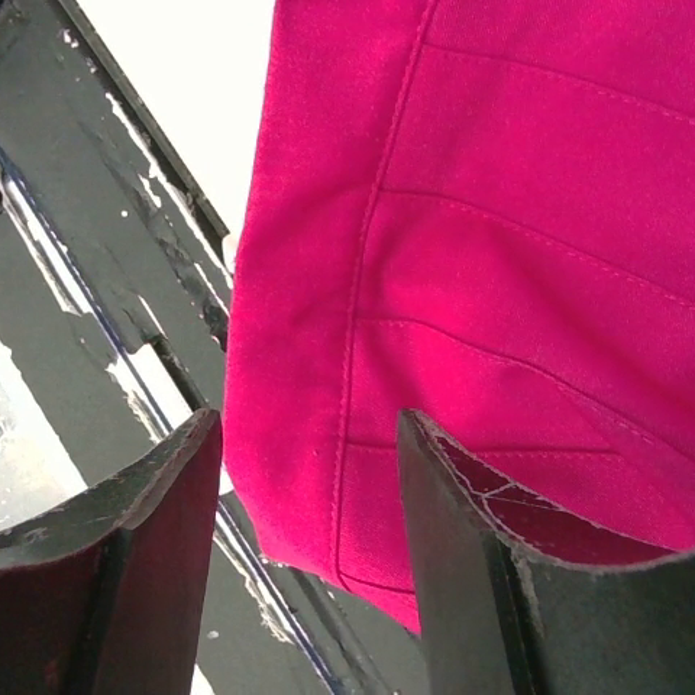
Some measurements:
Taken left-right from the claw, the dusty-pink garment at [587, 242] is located 8 centimetres right.
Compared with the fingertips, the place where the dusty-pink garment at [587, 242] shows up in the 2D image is higher.
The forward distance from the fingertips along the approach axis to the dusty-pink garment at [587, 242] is 5 centimetres.
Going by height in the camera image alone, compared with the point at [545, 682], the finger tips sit higher.
